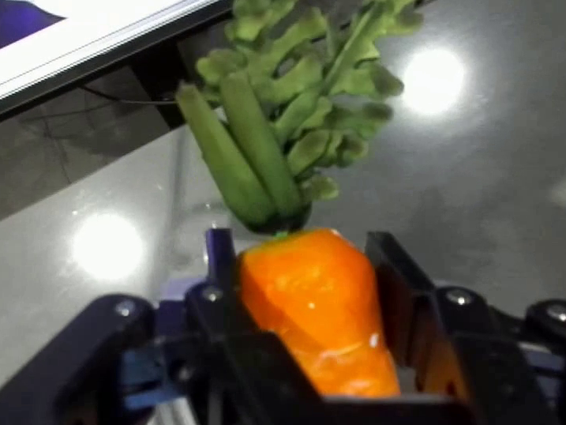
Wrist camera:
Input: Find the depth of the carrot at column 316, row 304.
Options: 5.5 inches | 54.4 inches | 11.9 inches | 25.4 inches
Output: 5.5 inches
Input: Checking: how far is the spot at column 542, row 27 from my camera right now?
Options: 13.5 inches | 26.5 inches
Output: 13.5 inches
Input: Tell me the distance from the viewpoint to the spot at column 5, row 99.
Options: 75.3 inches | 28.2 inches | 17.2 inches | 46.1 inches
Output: 17.2 inches
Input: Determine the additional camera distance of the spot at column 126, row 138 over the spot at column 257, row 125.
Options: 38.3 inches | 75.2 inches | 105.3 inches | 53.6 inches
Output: 38.3 inches
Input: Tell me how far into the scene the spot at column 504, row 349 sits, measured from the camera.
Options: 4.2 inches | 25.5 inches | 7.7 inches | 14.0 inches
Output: 4.2 inches
